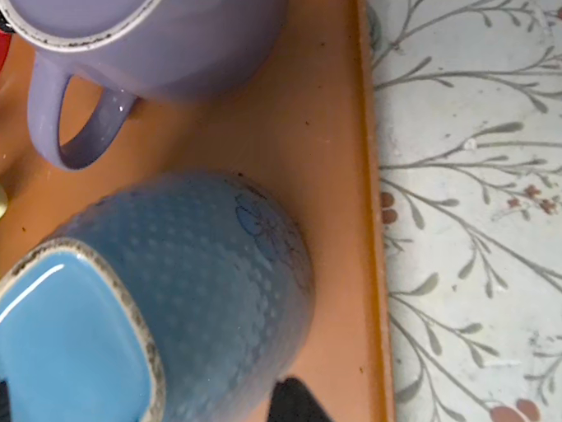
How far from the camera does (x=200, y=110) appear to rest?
228 mm

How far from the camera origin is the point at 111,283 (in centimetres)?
12.7

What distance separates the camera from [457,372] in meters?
0.22

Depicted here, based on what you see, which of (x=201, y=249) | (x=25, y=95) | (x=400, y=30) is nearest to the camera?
(x=201, y=249)

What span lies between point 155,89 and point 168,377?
0.09 m

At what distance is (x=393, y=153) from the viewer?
8.52 inches

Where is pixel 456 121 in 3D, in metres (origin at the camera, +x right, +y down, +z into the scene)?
(0.058, -0.031, 0.211)

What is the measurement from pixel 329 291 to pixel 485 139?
73mm

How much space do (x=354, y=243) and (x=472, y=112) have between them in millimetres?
59

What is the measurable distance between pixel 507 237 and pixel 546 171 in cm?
2.4

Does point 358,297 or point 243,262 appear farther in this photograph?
point 358,297

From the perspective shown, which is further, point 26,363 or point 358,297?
point 358,297

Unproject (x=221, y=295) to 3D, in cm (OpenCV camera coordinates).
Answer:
(-1.7, 2.0, 15.1)

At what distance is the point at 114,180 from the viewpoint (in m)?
0.24

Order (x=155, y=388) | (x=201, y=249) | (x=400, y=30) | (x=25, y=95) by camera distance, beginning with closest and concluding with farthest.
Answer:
(x=155, y=388), (x=201, y=249), (x=400, y=30), (x=25, y=95)

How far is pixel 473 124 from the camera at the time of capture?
21.0cm

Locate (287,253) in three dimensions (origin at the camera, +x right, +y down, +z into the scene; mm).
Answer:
(0, 12, 197)

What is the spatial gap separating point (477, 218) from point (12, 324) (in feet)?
0.51

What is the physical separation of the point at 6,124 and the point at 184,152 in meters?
0.10

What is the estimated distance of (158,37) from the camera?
0.493 ft

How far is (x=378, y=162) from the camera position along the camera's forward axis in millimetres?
218

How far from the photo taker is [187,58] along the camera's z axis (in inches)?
6.67

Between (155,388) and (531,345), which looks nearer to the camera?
(155,388)
